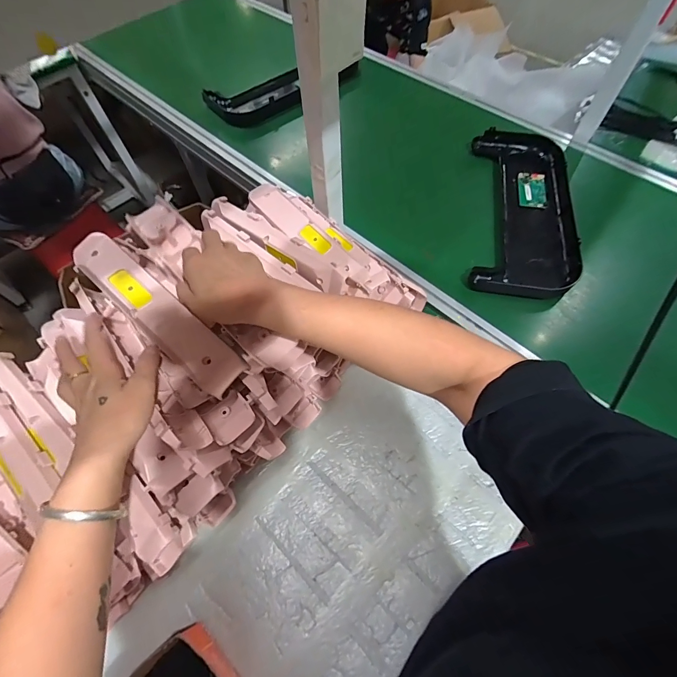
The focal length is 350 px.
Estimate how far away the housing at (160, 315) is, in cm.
41.0
